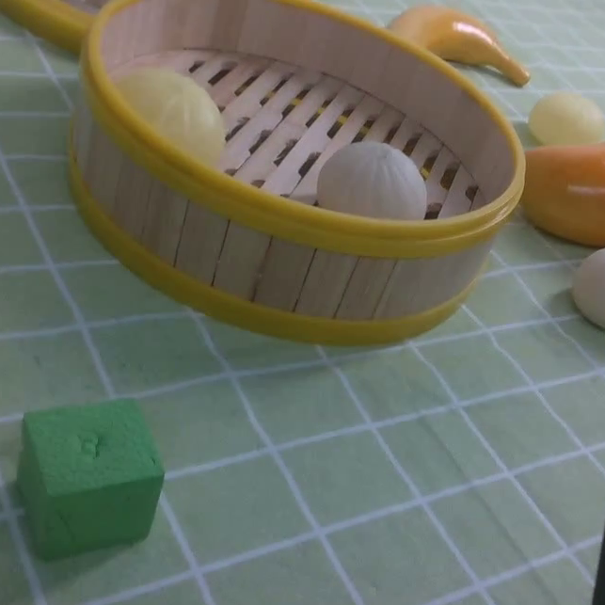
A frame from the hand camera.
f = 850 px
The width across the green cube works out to 4 cm.
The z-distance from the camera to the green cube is 25 cm.
